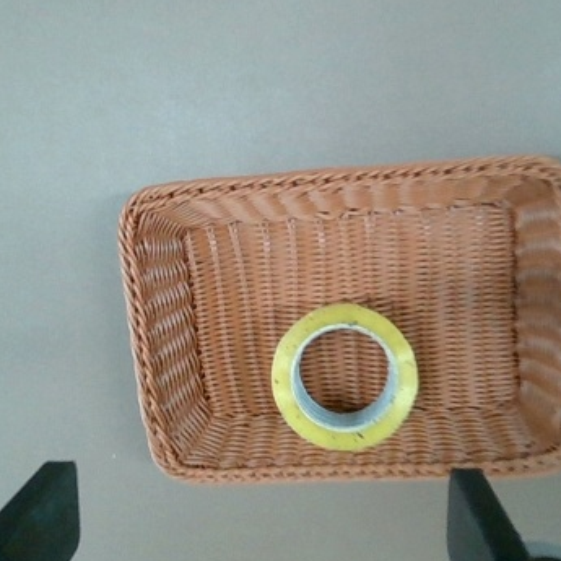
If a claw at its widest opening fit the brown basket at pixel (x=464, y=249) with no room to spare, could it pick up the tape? yes
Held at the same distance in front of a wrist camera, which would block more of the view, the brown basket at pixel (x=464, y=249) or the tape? the brown basket
